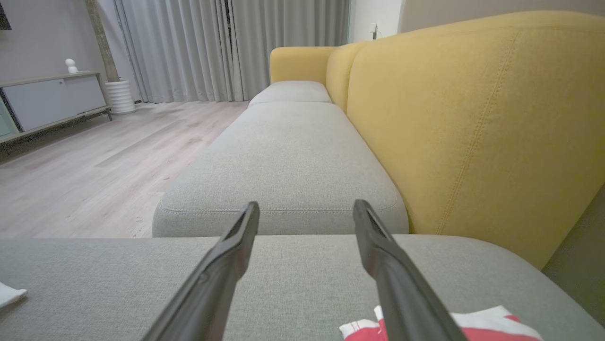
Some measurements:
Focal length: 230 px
- What's the camera-distance offset of the spot at pixel (150, 128) beyond the yellow backrest @ (472, 119)? Measure in inches.
= 72.3
- the spot at pixel (544, 39) or the spot at pixel (314, 85) nearer to camera
= spot at pixel (544, 39)
- camera to the spot at pixel (531, 223) distance pls
Measure in inches.
= 16.4
- Which is further into the scene, the spot at pixel (336, 311) or the spot at pixel (249, 243)?
= spot at pixel (336, 311)
- What depth would a depth sensor at the camera report for the spot at pixel (181, 247)? Measure in inches.
= 13.1
- Tell me the distance between the spot at pixel (314, 85) and the yellow backrest @ (472, 119). Measure in inches.
= 74.4
